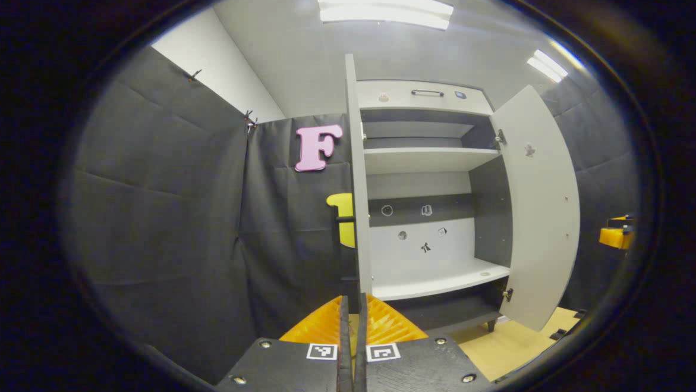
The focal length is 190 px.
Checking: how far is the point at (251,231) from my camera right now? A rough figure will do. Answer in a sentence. The point at (251,231) is at a depth of 54 centimetres.
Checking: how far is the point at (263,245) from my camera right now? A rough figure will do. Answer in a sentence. The point at (263,245) is at a depth of 53 centimetres.
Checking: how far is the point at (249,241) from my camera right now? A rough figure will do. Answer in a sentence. The point at (249,241) is at a depth of 53 centimetres.
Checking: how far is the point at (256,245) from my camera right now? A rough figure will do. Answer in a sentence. The point at (256,245) is at a depth of 53 centimetres.
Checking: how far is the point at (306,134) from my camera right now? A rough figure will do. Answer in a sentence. The point at (306,134) is at a depth of 54 centimetres.
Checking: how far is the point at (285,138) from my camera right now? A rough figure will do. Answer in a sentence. The point at (285,138) is at a depth of 55 centimetres.
